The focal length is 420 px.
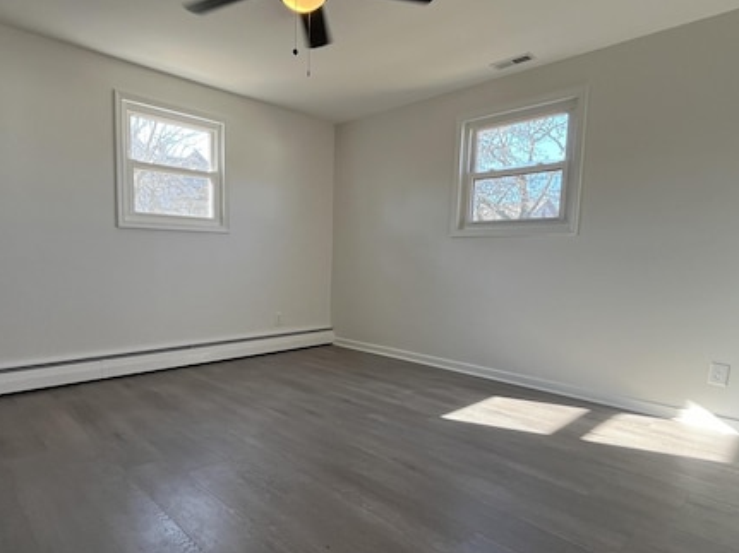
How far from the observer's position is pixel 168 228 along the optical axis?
3722mm

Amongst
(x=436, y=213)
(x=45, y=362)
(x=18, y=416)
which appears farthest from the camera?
(x=436, y=213)

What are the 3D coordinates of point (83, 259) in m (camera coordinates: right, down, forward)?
(-2.33, -0.14, 3.19)

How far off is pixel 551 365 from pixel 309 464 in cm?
237

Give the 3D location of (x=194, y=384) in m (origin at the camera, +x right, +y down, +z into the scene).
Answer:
(-1.46, 0.89, 3.30)

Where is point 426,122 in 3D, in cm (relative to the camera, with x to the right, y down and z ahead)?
(52, -153, 444)

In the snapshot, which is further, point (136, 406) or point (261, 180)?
point (261, 180)

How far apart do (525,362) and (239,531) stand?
290 cm

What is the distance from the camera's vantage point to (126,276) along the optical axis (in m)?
3.45

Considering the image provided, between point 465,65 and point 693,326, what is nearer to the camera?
point 693,326

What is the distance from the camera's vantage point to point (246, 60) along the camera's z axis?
3426 mm

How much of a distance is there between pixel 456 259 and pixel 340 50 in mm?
2093

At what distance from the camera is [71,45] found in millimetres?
3091

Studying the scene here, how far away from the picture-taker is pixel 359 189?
502 centimetres

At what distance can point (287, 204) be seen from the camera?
15.6ft

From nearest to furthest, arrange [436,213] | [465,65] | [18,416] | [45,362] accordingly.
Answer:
[18,416] < [45,362] < [465,65] < [436,213]

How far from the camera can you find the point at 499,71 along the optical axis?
12.5 ft

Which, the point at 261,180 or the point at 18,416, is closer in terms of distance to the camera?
the point at 18,416

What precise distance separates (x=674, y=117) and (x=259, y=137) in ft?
11.4

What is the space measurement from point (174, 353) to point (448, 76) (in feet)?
11.4

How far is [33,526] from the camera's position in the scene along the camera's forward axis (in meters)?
1.42

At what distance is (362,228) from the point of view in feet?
16.4

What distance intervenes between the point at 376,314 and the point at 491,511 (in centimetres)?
315
